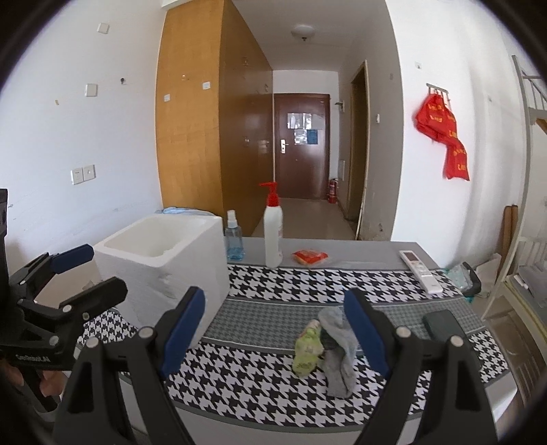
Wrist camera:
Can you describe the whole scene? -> A table with a black-and-white patterned cover stands in a white-walled room, with bottles, crumpled fabric items and a tipped white container on it. Black gripper parts show along the left and bottom edges. Behind the table are a tall wooden cabinet and a hallway leading to a brown door.
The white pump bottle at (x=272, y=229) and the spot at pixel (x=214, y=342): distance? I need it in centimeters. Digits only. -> 26.2
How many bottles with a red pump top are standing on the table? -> One
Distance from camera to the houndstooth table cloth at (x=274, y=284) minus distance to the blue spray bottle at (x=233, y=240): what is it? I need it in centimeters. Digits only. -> -7.6
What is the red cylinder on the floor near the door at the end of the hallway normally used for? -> Putting out fires
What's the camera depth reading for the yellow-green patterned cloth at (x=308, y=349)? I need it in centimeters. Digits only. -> 24.1
